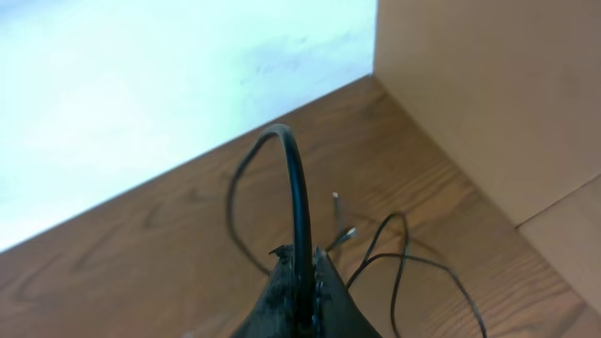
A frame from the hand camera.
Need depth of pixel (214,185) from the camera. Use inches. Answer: 23.5 inches.
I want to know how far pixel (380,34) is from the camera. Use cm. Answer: 58.5 centimeters.
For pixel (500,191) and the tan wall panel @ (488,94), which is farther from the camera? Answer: Pixel (500,191).
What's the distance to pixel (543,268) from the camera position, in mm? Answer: 453 millimeters.
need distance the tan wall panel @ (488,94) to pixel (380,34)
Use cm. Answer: 25.1 centimeters.
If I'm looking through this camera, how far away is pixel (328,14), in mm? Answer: 519 millimeters.
